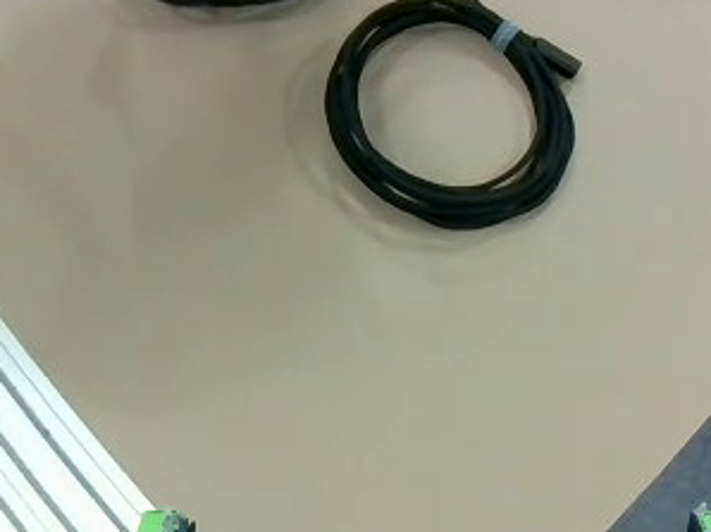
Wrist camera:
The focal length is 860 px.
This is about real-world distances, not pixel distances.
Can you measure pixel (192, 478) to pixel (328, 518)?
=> 7.6 centimeters
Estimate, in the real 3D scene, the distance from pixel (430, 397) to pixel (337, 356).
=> 5.5 centimeters
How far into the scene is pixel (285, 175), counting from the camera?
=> 50.3 centimeters
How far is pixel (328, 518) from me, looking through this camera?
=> 43.3 centimeters
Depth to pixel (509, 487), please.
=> 43.7 centimeters
